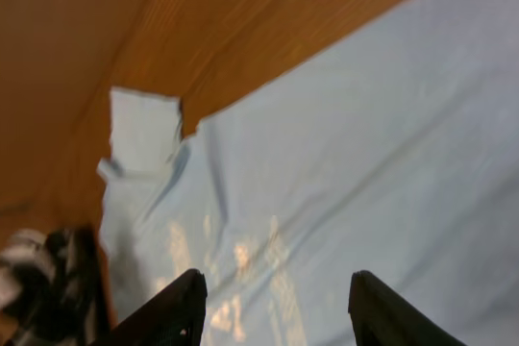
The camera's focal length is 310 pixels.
What is the lateral distance, with direction, from the gripper tips to the grey garment near (x=393, y=166)?
[A] right 0.092 m
[B] left 0.092 m
[A]
Would a 0.07 m advance of the TCP along its approach vector fall short of the grey garment near (x=393, y=166)?
[A] No
[B] Yes
[B]
